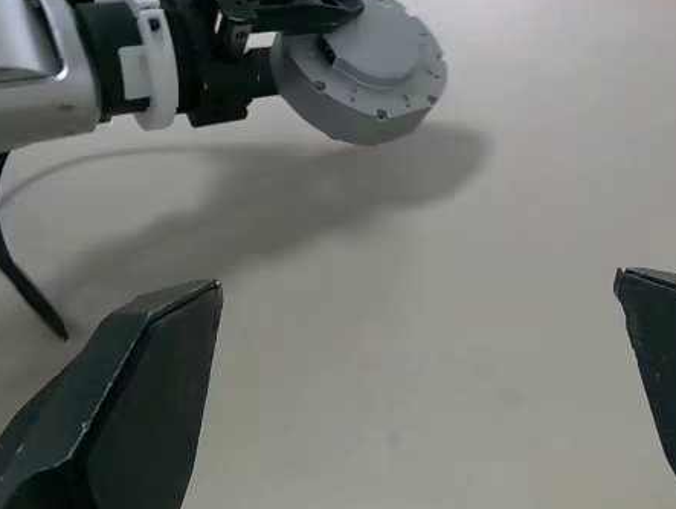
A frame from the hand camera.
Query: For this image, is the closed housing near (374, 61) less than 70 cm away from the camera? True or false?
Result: True.
